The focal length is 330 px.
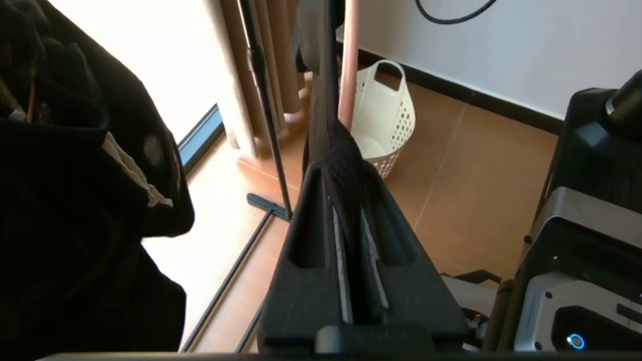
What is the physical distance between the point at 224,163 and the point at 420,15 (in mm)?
1156

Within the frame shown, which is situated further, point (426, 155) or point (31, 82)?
point (426, 155)

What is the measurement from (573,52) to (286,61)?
44.65 inches

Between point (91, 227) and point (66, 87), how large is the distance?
0.568ft

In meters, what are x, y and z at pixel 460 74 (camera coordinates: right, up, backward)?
(0.694, 0.527, -1.642)

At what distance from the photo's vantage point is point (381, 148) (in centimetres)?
154.0

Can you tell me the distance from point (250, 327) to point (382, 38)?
4.937ft

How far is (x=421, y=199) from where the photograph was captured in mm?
1420

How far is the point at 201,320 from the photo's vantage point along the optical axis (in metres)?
1.178

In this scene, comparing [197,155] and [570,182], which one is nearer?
[570,182]

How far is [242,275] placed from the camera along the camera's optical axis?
127.2cm

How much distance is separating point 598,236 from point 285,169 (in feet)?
4.108

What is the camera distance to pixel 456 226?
1345mm

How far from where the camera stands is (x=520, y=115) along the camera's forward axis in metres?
1.597

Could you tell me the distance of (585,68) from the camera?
1.323 meters

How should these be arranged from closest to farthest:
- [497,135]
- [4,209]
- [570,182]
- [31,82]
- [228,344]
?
[4,209], [31,82], [570,182], [228,344], [497,135]

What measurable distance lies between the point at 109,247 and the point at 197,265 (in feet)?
3.419

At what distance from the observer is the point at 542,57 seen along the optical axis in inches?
54.05

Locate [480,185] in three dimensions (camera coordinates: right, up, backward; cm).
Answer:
(70.0, -2.0, -144.6)

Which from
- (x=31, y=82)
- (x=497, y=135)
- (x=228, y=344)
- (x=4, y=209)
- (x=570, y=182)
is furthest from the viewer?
(x=497, y=135)

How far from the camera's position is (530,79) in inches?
57.67

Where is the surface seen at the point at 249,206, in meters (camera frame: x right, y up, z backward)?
(-0.314, -0.114, -1.441)

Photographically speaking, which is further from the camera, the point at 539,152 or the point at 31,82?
the point at 539,152
